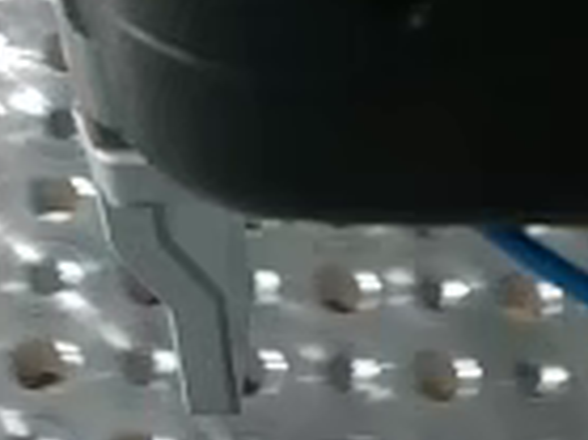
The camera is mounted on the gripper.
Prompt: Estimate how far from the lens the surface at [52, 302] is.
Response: ~184 mm

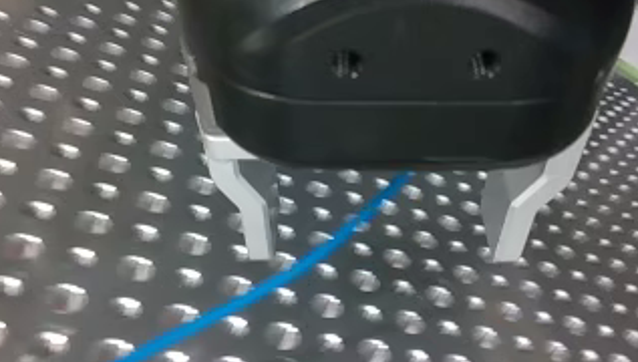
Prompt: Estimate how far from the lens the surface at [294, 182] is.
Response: ~225 mm

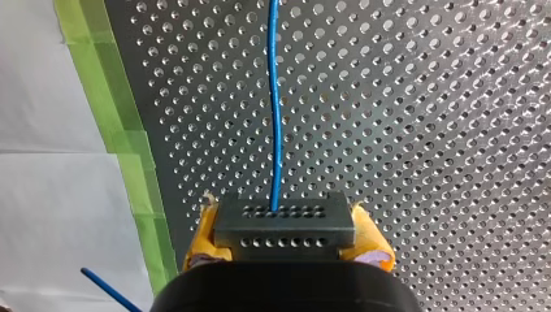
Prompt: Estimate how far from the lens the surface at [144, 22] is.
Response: ~366 mm

